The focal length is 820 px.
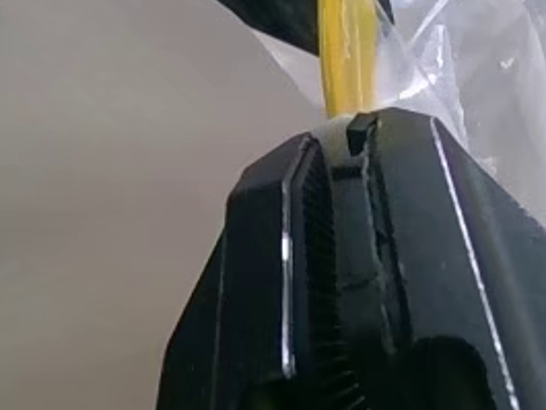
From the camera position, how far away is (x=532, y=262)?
0.216 feet

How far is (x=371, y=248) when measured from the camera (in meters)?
0.070

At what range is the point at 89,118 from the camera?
0.727 feet

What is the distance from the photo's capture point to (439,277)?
6.4 cm

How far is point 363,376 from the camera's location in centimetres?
6.6

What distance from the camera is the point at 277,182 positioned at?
0.077 metres

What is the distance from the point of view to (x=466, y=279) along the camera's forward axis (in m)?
0.064

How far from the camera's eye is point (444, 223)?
0.222ft
